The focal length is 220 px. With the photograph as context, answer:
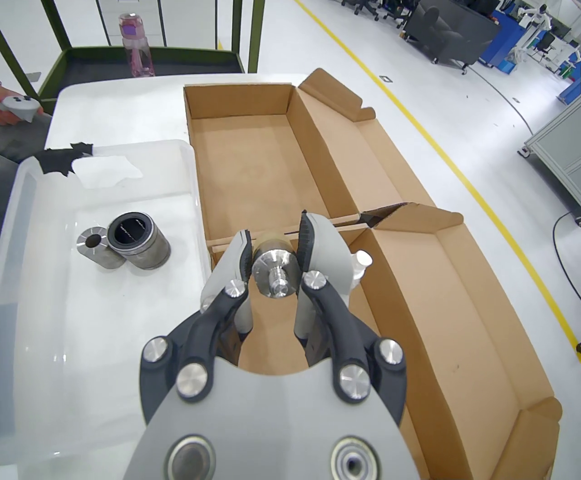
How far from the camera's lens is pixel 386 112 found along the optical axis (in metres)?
1.742

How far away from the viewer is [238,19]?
31.11 inches

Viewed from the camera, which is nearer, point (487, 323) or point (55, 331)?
point (55, 331)

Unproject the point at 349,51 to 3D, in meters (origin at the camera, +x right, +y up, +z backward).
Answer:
(0.709, 1.926, -2.224)

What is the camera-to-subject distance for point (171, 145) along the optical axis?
10.94 inches

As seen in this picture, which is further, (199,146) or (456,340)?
(199,146)

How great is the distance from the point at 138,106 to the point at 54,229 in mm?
303

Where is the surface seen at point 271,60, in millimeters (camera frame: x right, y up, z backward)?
(-102, 1476, -1823)

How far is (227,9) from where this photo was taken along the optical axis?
228.2cm

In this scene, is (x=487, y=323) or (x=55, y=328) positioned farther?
(x=487, y=323)

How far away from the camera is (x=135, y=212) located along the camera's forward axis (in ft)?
0.840

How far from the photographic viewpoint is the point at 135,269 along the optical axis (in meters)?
0.294

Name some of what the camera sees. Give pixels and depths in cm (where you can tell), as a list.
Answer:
- pink bottle (134, 44): 62.2 cm
- stub shaft (273, 271)
- black-lined metal bearing (138, 238)
- small silver disc-topped cylinder (96, 248): 24.8 cm
- white bottle (361, 262): 19.0 cm

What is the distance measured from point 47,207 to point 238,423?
380 millimetres

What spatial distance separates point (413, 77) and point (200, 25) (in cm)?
217.2

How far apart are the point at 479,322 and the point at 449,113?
249.8cm

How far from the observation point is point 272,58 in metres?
1.840

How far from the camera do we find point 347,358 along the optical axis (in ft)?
0.204
